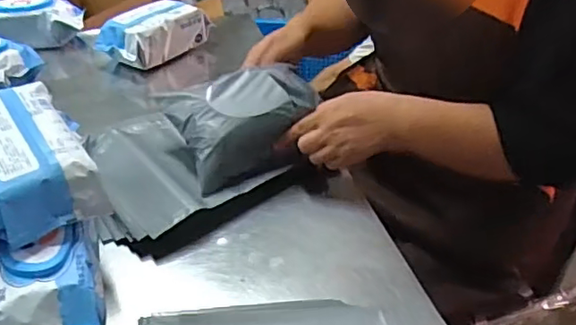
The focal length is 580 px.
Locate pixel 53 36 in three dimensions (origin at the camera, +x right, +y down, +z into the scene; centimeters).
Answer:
(-42.5, -22.8, 103.7)

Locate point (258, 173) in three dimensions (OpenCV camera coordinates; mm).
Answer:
(-36, 13, 719)

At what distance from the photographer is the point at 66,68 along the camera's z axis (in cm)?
108.1

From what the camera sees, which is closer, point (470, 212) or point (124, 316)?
point (124, 316)

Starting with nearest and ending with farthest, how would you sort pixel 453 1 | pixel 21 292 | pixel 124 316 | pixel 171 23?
pixel 21 292 < pixel 124 316 < pixel 453 1 < pixel 171 23

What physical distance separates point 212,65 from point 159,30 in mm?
154

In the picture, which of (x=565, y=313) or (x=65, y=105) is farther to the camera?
(x=65, y=105)

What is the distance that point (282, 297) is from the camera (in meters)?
0.591

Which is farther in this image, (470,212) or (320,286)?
(470,212)

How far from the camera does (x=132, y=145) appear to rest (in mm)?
750

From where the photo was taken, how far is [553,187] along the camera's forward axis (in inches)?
31.42

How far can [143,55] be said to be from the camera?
3.083 ft

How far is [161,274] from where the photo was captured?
0.621 m

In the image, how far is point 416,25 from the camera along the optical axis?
828mm

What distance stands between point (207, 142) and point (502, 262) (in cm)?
42.7

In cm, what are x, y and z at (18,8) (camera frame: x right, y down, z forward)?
(-48.3, -27.5, 102.3)

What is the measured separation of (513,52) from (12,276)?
0.603m

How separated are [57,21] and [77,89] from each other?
0.447ft

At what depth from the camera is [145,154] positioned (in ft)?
2.417

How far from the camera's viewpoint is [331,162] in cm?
70.9

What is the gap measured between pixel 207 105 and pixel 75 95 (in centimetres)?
41.2

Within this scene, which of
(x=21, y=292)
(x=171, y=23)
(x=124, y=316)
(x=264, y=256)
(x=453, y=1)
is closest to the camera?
(x=21, y=292)

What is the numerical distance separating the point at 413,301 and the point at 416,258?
261mm
